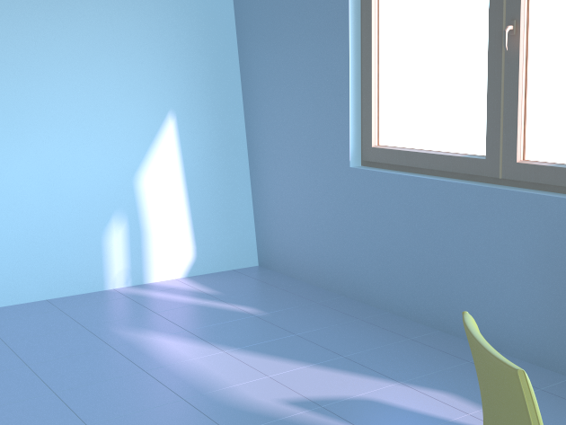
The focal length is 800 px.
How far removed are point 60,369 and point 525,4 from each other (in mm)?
2442

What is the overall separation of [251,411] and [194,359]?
59 cm

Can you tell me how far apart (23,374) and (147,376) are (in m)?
0.53

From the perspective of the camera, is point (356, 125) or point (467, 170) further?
point (356, 125)

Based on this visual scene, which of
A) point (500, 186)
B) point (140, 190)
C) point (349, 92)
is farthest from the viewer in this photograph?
point (140, 190)

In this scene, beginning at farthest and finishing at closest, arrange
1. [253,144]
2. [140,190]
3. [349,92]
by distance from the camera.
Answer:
1. [253,144]
2. [140,190]
3. [349,92]

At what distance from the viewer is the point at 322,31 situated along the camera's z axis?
4250mm

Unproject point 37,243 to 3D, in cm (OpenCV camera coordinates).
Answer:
(-134, 17, 429)

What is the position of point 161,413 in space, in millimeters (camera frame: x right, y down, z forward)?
(-446, 735, 2915)

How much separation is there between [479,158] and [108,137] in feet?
6.86

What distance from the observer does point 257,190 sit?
497 centimetres

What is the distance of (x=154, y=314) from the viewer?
4.07 meters

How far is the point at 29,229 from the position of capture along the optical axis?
426 cm

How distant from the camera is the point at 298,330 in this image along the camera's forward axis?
3.82 metres

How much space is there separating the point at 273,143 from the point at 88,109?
43.4 inches

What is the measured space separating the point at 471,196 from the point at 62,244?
2223 mm

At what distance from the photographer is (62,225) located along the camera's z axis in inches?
171

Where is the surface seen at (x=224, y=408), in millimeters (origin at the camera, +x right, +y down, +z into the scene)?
(-219, 723, 2958)

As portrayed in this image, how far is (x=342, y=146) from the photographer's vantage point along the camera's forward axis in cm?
422

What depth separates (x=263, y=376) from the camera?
3.26 metres

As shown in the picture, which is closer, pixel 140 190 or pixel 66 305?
pixel 66 305

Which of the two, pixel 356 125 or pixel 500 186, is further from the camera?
pixel 356 125

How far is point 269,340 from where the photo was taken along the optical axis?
3687 mm
